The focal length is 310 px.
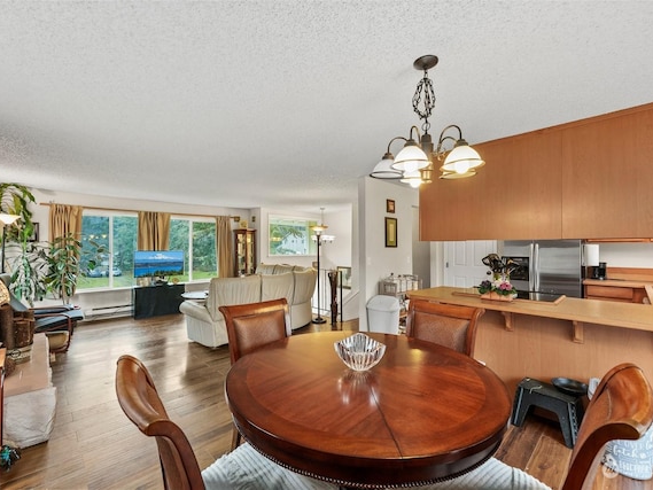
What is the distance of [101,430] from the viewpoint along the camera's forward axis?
226 centimetres

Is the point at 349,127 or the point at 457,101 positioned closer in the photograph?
the point at 457,101

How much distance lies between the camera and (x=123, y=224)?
6.18 m

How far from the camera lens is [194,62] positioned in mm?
1684

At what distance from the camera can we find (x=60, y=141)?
114 inches

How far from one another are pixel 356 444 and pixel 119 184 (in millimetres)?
5302

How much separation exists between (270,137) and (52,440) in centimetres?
281

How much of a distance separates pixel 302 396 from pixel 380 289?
3.59m

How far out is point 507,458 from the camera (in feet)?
6.52

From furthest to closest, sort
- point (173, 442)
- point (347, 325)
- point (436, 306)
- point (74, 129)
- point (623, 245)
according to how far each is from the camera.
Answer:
point (347, 325), point (623, 245), point (74, 129), point (436, 306), point (173, 442)

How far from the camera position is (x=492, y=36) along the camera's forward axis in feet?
4.91

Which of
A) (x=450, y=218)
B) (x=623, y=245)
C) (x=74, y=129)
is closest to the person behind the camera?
(x=74, y=129)

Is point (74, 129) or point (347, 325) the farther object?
point (347, 325)

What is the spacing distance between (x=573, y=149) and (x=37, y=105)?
4087 mm

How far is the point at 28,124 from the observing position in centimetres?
248

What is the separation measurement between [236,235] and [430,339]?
640 centimetres

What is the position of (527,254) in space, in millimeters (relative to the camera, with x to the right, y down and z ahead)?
(2601, 119, 4137)

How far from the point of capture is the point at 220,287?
159 inches

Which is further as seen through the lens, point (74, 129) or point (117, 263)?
point (117, 263)

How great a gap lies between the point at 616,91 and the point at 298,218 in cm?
724

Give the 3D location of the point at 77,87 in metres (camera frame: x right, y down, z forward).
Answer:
(-1.55, -0.98, 1.92)

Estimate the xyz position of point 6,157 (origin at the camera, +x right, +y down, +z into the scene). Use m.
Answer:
(-3.49, -0.95, 3.35)

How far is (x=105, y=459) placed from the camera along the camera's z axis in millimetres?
1946
